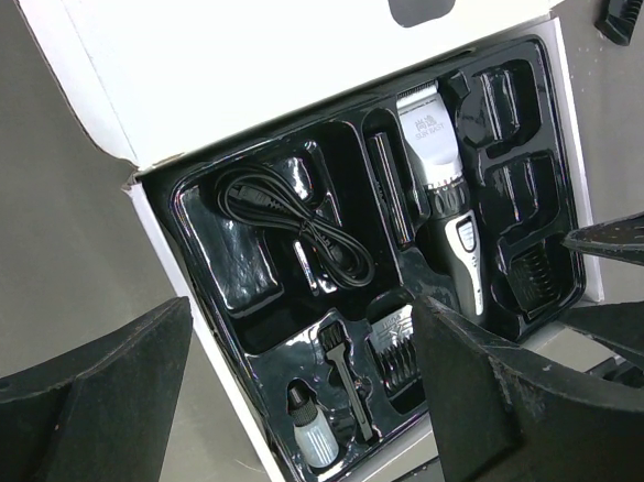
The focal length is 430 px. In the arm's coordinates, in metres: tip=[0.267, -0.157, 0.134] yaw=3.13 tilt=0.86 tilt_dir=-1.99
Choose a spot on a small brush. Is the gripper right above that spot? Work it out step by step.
Small brush: pixel (331, 339)
Spot straight below the gripper: (223, 269)
Offset right in the image: about 0.050 m
Offset up in the image: about -0.037 m
Image right, in the arm's axes = (cos(yaw), sin(yaw)) = (cos(3.13), sin(3.13)) = (-1.000, 0.012)
Image up, in the arm's axes = (-sin(yaw), cos(yaw)) = (-0.012, -1.000)
Move = offset right * image right + offset up * image up = 0.050 * (-1.000, 0.012) + (-0.037) * (-0.012, -1.000) = (-0.050, 0.038) m
Goal = tip + move = (0.267, -0.157) + (-0.050, 0.038) = (0.217, -0.119) m
Distance to move = sqrt((-0.050)^2 + 0.038^2) = 0.063 m
Lined up (within 0.02 m)? 0.063 >= 0.02, so no
